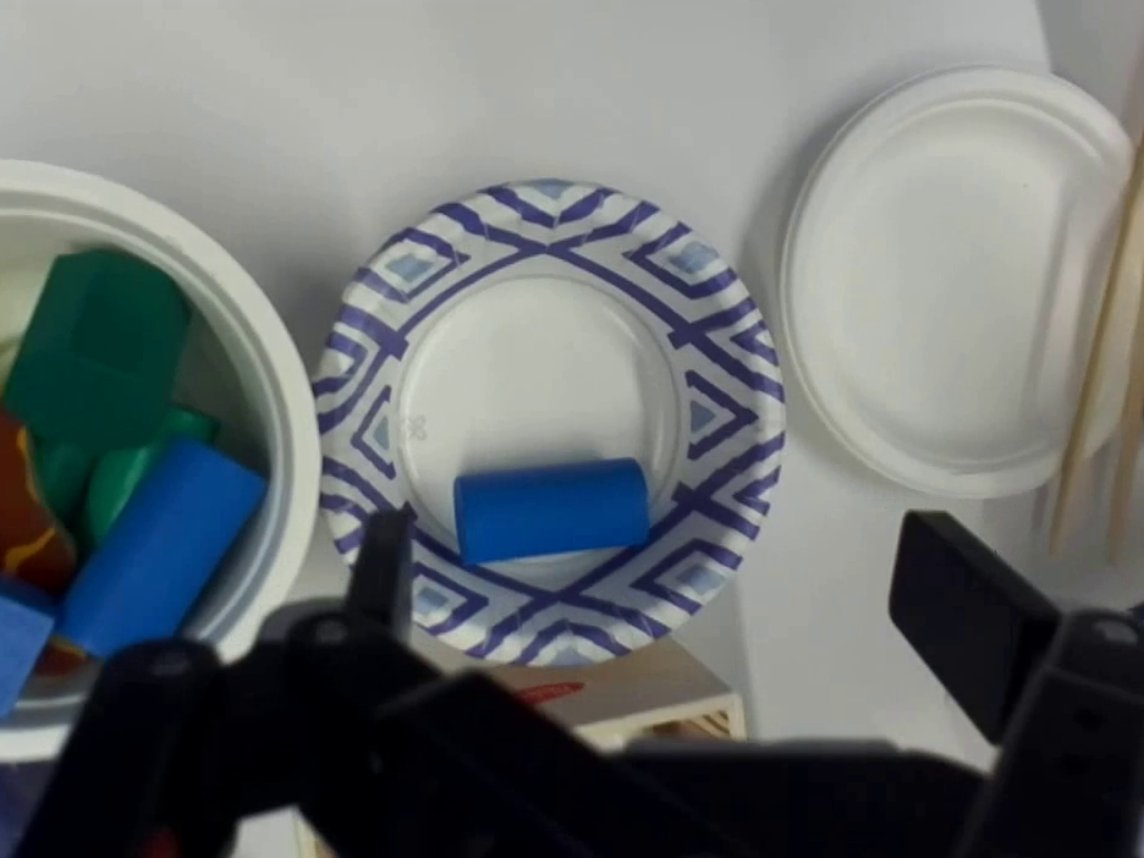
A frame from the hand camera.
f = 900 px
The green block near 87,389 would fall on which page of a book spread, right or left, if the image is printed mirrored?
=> right
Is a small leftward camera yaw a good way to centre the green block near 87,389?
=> yes
